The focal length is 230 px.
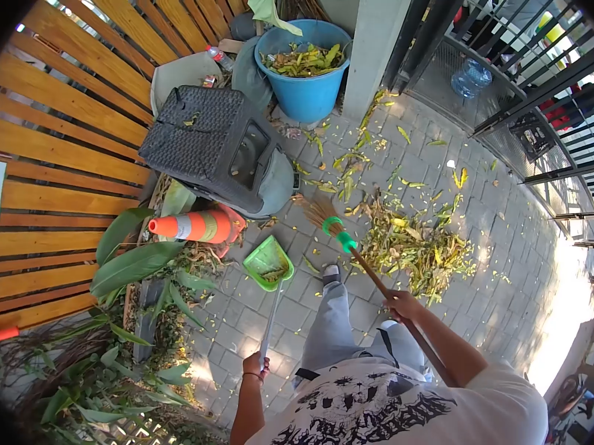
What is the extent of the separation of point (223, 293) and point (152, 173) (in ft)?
3.043

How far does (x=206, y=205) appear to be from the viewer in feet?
4.578

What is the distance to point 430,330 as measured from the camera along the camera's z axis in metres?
0.435

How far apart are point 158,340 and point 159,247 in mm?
1243

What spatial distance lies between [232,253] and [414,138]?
1.500 metres

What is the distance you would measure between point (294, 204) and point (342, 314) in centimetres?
77.2

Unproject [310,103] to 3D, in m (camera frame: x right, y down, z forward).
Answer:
(0.074, -0.674, 1.159)

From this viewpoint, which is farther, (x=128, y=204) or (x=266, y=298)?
(x=266, y=298)

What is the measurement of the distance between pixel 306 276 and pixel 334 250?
248mm

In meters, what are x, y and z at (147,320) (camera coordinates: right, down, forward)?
(-0.920, 0.590, 1.075)

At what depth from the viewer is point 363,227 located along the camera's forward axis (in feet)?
4.577

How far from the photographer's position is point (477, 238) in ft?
4.311

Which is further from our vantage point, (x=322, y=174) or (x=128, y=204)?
(x=322, y=174)

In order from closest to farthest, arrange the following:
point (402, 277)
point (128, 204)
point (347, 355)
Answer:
point (347, 355), point (128, 204), point (402, 277)

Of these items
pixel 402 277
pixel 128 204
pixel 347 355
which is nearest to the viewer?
pixel 347 355

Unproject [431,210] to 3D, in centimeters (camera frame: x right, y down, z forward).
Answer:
(92.1, -8.5, 137.3)

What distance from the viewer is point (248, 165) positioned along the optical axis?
924 millimetres

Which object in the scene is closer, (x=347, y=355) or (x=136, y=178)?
(x=347, y=355)

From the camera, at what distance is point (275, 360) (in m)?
1.407

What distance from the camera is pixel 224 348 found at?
1.466 m

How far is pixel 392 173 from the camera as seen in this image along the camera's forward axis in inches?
55.16

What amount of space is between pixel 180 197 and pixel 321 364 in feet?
3.215

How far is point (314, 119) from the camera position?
1.380m
